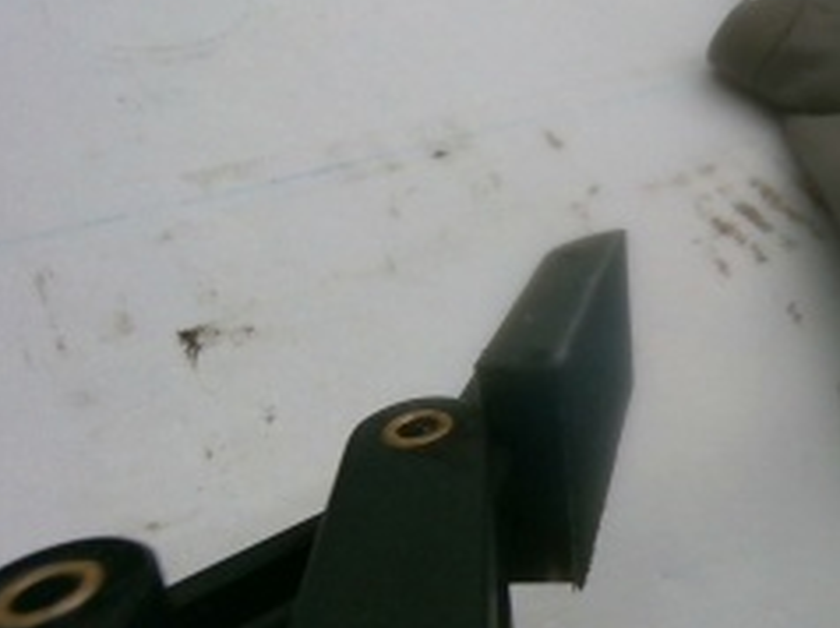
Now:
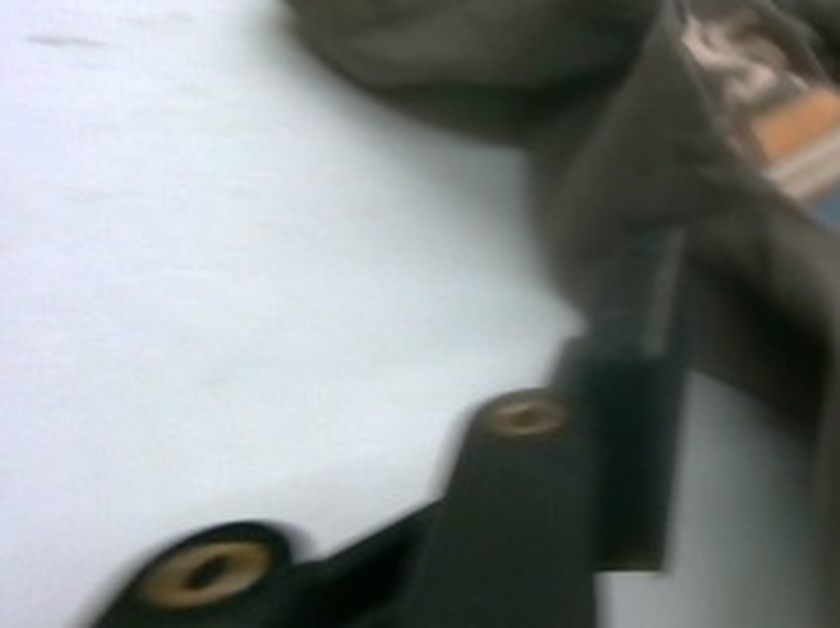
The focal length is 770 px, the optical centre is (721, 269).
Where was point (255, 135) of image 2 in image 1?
hidden
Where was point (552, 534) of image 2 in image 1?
on the gripper
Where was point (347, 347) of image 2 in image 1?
out of view
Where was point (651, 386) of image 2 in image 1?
on the gripper
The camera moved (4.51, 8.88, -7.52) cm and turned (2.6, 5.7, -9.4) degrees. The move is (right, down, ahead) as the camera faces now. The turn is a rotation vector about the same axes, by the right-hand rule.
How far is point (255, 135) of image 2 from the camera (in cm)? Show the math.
In image 1: hidden, so can't triangulate
Depth by eye ≈ 19.6 cm
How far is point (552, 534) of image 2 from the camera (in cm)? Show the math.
In image 1: it moves with the camera, so can't triangulate
Depth by eye ≈ 5.7 cm
